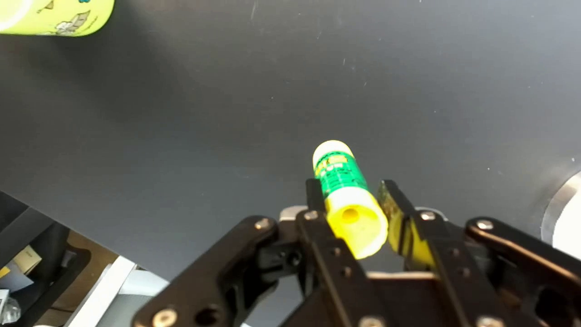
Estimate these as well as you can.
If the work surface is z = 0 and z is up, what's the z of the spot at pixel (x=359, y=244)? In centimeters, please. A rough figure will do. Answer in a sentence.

Relative to the work surface, the height of the spot at pixel (x=359, y=244) is 20 cm.

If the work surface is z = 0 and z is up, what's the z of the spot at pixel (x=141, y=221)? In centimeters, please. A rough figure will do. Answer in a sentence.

The spot at pixel (x=141, y=221) is 0 cm above the work surface.

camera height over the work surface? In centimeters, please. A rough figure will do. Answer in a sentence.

The lens's height over the work surface is 32 cm.

